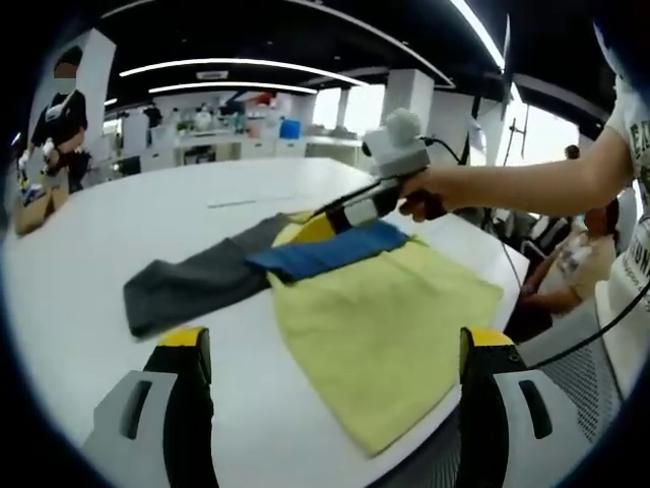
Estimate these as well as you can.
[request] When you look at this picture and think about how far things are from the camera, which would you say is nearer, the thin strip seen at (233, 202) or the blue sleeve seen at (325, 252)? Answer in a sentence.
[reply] In the depth comparison of the thin strip seen at (233, 202) and the blue sleeve seen at (325, 252), the closer one is the blue sleeve.
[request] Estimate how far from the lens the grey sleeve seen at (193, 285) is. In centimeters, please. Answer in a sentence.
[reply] From the viewpoint of this photo, the grey sleeve seen at (193, 285) is 23.4cm away.
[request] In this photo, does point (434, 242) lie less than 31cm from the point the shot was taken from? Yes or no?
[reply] no
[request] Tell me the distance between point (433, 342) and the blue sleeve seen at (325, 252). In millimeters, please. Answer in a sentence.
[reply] Between point (433, 342) and the blue sleeve seen at (325, 252), the distance is 215mm.
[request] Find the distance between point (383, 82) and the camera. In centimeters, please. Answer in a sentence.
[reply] The range from the camera to point (383, 82) is 434.7cm.
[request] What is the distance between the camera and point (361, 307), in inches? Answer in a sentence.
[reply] Point (361, 307) sits 10.4in from the camera.
